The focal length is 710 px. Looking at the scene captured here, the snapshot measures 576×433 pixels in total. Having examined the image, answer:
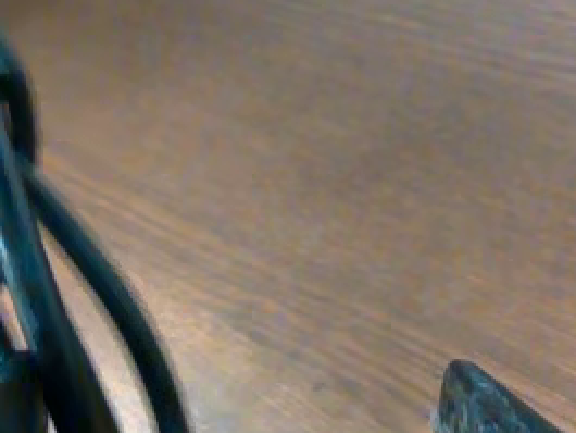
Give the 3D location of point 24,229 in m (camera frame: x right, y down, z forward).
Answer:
(-0.038, 0.002, 0.100)

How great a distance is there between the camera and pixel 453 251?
1.061 feet

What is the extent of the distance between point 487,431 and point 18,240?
66 mm

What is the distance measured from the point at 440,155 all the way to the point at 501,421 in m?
0.278

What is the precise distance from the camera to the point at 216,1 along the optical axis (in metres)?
0.475

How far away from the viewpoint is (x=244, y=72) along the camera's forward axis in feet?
1.416

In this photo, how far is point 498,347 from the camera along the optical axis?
29.7 centimetres

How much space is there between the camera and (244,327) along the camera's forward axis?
1.154 feet

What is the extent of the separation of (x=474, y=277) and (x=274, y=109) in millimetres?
155

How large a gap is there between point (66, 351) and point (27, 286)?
0.035ft

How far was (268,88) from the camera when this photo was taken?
0.417 metres

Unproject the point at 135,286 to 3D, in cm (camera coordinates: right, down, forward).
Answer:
(-8.5, 3.8, 39.3)

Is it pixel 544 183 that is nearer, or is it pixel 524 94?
pixel 544 183

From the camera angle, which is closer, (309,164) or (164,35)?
(309,164)

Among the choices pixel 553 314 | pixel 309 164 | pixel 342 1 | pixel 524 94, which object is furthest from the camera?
pixel 342 1

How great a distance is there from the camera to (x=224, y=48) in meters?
0.449

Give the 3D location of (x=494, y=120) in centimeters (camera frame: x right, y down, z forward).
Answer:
(9.9, -4.7, 34.3)

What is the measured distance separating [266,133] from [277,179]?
3.3 cm

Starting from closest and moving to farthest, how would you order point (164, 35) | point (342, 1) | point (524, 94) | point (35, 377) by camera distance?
point (35, 377)
point (524, 94)
point (342, 1)
point (164, 35)

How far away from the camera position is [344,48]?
15.93 inches

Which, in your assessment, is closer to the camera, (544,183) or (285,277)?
(544,183)

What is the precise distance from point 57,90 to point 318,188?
0.806 feet

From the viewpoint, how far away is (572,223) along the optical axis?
30.7 centimetres
